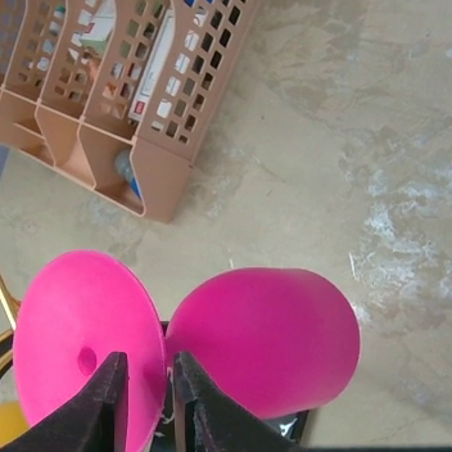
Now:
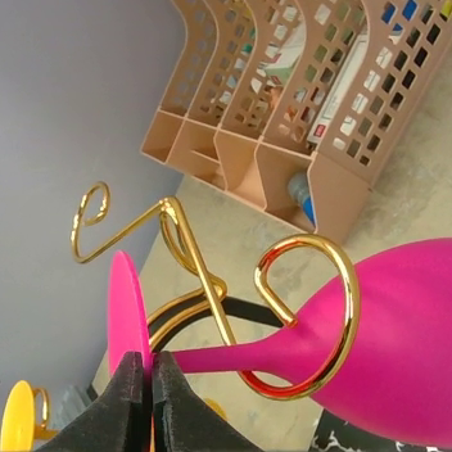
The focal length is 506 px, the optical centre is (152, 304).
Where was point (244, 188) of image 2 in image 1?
[72, 164]
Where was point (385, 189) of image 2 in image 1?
[204, 166]
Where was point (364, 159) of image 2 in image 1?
[182, 138]
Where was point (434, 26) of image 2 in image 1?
[234, 8]
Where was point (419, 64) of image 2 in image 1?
[224, 45]
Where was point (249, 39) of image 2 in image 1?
[61, 0]
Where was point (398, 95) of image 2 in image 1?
[208, 75]
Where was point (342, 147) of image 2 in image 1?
[161, 128]
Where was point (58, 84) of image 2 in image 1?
out of view
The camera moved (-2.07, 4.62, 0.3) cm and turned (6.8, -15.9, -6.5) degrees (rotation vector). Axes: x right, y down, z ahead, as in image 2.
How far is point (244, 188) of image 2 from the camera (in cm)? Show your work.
In image 1: (72, 164)
Lens distortion: small
Corrected for the turn = (72, 164) rotated by (-6.8, 15.9, 6.5) degrees = (226, 227)
Shift in y = 227 − 188 = 39 px
Pixels from centre = 227 − 304 = -77 px
Depth = (focal length × move down − pixels from centre × move ahead) / shift = (506 × 4.62 − (-77) × 0.3) / 39 = (2337.72 − (-23.1)) / 39 = 2360.82 / 39 = 60.5 cm
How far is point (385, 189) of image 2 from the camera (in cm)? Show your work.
In image 1: (204, 166)
Lens distortion: small
Corrected for the turn = (204, 166) rotated by (-6.8, 15.9, 6.5) degrees = (364, 237)
Shift in y = 237 − 189 = 48 px
Pixels from centre = 237 − 304 = -67 px
Depth = (focal length × move down − pixels from centre × move ahead) / shift = (506 × 4.62 − (-67) × 0.3) / 48 = (2337.72 − (-20.1)) / 48 = 2357.82 / 48 = 49.1 cm
